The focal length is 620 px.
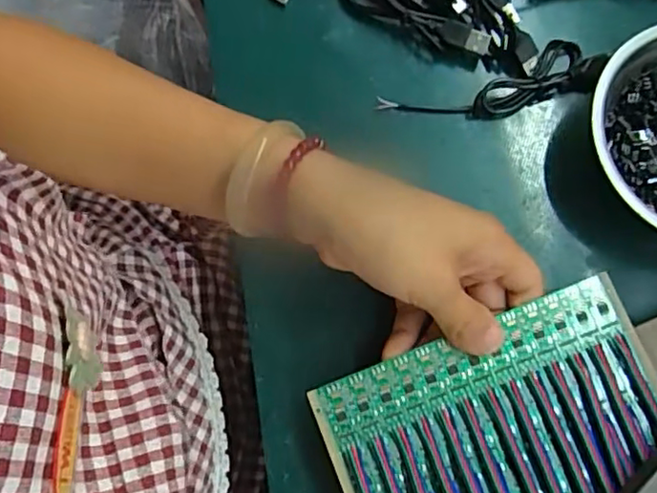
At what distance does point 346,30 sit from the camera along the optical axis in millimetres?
378

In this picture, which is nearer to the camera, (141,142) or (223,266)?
(141,142)

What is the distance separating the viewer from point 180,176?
1.048 feet

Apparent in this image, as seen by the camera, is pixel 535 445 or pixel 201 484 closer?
pixel 535 445

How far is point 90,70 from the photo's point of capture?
1.066 ft

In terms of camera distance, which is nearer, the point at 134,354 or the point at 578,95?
the point at 134,354

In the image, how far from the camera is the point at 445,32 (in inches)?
14.28

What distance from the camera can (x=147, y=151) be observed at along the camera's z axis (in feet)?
1.04

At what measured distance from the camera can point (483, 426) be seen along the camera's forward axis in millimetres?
301

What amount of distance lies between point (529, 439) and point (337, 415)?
95mm

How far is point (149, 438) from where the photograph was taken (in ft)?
0.95

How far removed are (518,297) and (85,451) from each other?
0.714 ft

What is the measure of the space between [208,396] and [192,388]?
0.53 inches

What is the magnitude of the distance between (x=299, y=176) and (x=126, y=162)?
10.3cm

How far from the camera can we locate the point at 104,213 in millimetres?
426

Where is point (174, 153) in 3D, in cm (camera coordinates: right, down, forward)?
(-7.7, -4.7, 31.3)

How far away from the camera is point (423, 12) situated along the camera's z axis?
14.54 inches

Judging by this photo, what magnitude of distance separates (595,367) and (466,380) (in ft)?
0.22

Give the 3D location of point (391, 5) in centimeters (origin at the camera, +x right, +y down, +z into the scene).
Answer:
(3.8, -14.5, 37.1)

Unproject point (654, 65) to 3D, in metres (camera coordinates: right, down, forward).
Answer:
(0.189, -0.105, 0.353)

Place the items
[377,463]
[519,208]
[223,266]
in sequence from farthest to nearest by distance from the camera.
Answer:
[223,266], [519,208], [377,463]

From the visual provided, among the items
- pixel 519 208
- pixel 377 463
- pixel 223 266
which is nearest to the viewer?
pixel 377 463

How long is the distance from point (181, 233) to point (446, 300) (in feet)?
0.78
